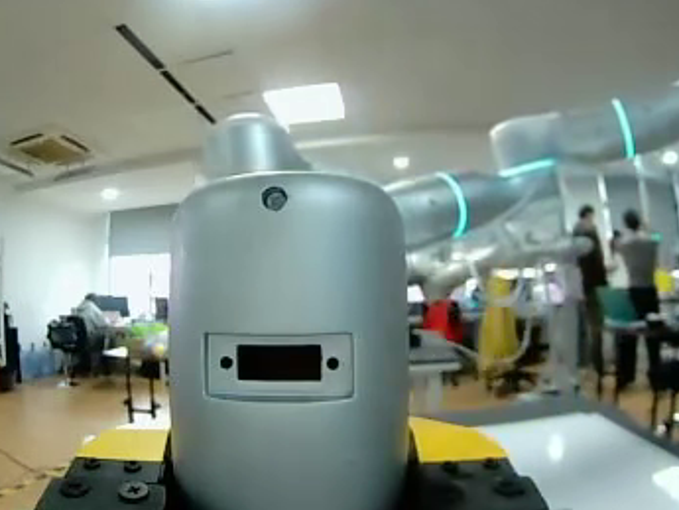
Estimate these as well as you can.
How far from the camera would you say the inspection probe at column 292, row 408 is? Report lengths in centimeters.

6.9 centimeters

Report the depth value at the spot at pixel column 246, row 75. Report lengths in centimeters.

282.1 centimeters

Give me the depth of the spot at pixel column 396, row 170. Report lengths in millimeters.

4893 millimeters

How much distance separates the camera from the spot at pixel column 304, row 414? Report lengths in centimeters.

7.0 centimeters

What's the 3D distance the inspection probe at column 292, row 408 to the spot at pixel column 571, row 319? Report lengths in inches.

98.6 inches

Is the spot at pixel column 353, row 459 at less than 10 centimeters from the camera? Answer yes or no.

yes

